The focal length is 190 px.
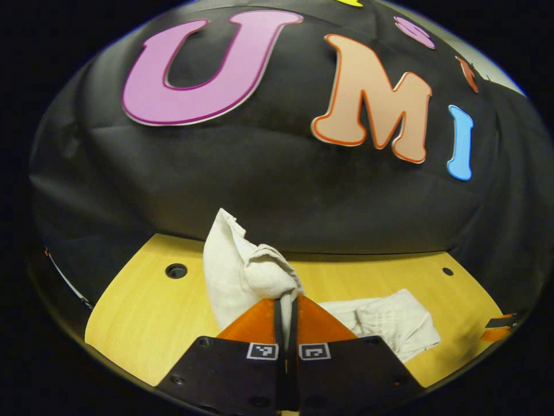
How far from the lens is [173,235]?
0.43 metres

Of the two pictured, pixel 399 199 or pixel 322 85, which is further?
pixel 399 199

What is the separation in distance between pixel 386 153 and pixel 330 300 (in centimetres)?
34.7

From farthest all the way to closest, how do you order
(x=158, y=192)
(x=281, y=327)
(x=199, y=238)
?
(x=199, y=238) > (x=158, y=192) > (x=281, y=327)

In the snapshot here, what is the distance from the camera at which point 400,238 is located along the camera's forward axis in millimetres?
416

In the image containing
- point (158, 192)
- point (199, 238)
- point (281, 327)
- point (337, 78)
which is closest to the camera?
point (281, 327)

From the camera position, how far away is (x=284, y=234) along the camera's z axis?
1.310 ft

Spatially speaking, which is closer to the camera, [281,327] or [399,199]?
[281,327]

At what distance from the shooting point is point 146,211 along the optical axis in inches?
14.13

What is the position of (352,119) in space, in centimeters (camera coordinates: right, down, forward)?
(12.6, -17.4, 26.4)

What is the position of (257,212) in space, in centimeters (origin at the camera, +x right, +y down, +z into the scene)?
(-4.0, 1.1, 36.4)

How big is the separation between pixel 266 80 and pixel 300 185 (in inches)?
8.74

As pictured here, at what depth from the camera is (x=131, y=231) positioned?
38.1cm

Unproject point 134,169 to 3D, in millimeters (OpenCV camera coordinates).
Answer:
(-293, -90, 286)

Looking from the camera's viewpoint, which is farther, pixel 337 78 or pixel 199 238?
pixel 199 238

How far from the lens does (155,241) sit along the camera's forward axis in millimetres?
406

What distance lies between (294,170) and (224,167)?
12.3 centimetres

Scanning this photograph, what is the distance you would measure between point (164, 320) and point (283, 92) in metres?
0.47

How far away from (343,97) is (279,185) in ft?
0.70

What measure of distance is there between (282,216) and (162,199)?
0.852 feet

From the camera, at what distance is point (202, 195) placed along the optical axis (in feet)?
1.10

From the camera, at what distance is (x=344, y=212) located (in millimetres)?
368

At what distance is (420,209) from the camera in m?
0.37
